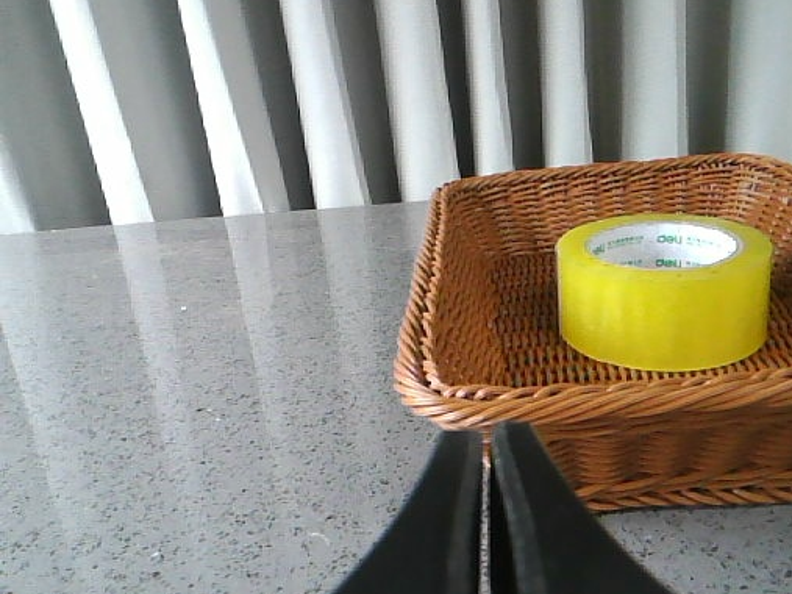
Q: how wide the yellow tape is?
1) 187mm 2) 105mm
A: 2)
